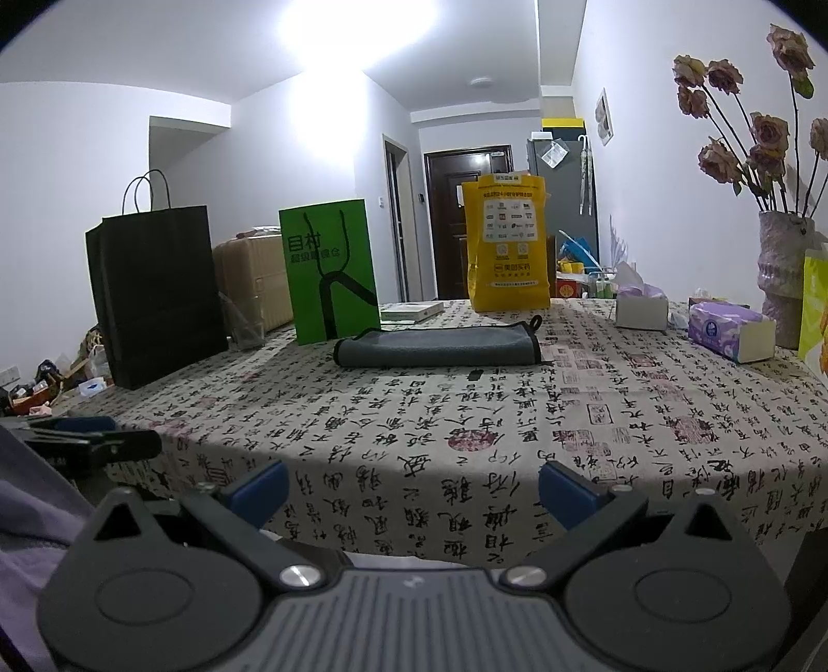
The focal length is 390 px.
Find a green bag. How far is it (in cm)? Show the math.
Location: (326, 243)
Endpoints: (288, 277), (372, 265)
Span in pixels = √((372 − 288)² + (277 − 265)²) = 85 px
Physical span ≈ 16.3 cm
Depth = focal length × physical span ÷ span in pixels = 390 × 16.3 ÷ 85 = 74.8 cm
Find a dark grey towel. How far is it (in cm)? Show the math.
Location: (366, 348)
Endpoints: (334, 356), (536, 340)
Span in pixels = √((536 − 334)² + (356 − 340)²) = 203 px
Physical span ≈ 28.3 cm
Depth = focal length × physical span ÷ span in pixels = 390 × 28.3 ÷ 203 = 54.4 cm
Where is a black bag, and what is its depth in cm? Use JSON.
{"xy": [150, 262], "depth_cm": 56.5}
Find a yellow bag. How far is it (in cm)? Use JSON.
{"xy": [504, 206], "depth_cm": 72.9}
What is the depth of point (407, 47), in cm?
245.7
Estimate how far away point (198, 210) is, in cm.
64.2
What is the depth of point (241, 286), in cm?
76.1
